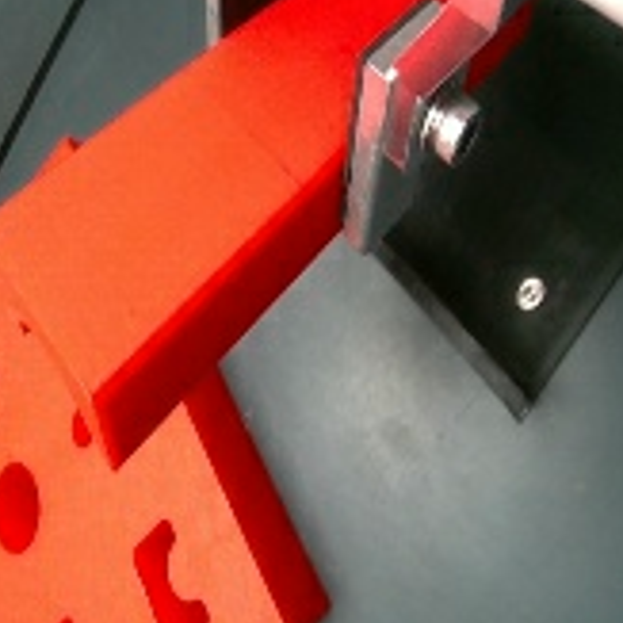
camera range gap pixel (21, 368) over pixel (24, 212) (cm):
20.4
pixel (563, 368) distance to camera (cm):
27.3
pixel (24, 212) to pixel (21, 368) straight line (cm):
23.2
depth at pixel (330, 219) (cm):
14.7
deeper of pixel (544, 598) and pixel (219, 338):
pixel (544, 598)
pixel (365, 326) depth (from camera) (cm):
30.6
